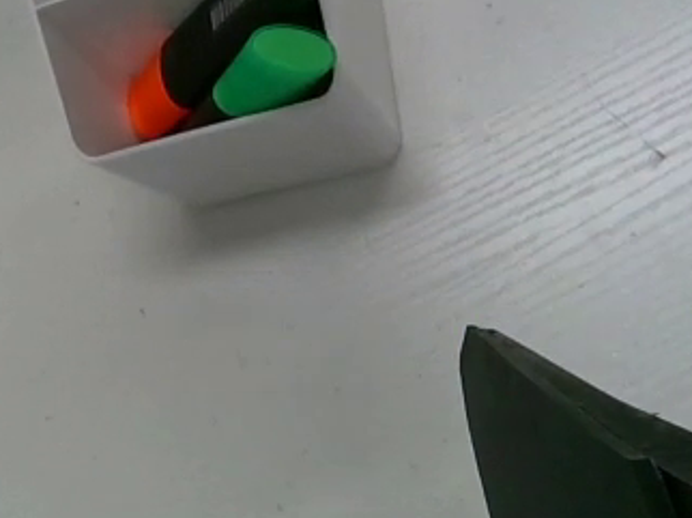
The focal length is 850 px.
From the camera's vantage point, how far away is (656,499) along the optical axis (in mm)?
84

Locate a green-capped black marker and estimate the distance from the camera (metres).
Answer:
[271, 69], 0.235 metres

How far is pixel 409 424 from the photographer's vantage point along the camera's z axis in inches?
11.54

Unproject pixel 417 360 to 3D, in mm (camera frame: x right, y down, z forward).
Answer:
(24, 34, 296)

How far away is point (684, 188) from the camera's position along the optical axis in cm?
28.0

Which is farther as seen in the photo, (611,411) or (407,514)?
(407,514)

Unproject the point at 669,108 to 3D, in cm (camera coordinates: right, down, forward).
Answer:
(10.4, -4.9, 28.6)

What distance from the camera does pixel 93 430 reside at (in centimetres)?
33.1

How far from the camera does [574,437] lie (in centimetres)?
10.3

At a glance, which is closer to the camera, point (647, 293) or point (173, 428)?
point (647, 293)

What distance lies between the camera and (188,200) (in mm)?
325

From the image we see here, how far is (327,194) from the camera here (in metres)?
0.318

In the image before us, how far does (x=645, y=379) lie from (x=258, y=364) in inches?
5.14

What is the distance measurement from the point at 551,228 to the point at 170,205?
0.482 feet

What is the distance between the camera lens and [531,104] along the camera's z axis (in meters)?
0.300

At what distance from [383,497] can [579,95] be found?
0.495 ft

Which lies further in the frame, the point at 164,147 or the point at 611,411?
the point at 164,147

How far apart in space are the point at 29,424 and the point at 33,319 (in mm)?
44
